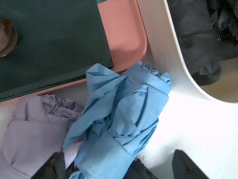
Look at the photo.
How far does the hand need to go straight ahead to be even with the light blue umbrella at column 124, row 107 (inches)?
1.7

